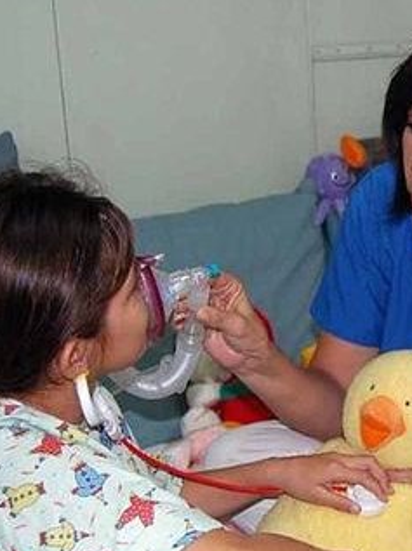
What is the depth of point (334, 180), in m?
2.09
